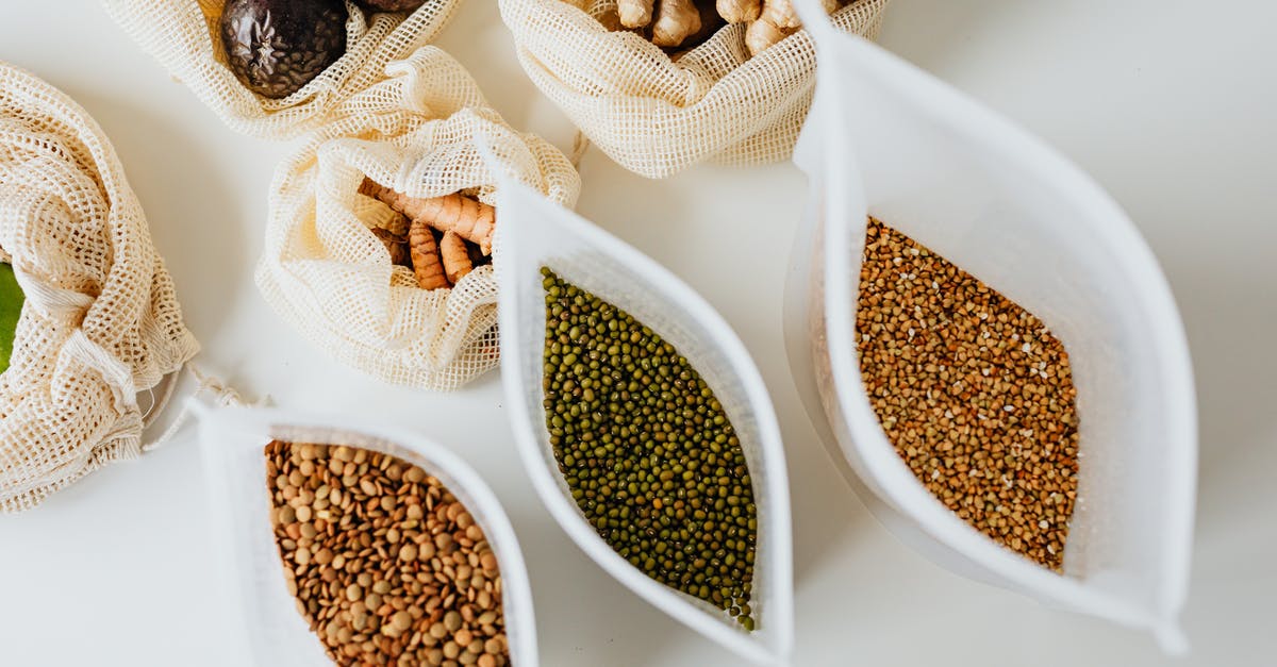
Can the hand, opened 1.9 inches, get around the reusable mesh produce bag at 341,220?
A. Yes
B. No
B.
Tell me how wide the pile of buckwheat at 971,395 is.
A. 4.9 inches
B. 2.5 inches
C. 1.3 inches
B.
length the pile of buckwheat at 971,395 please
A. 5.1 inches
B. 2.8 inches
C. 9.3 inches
A.
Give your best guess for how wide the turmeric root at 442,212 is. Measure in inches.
0.5 inches.
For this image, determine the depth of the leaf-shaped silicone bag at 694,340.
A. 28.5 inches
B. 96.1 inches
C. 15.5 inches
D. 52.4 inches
C.
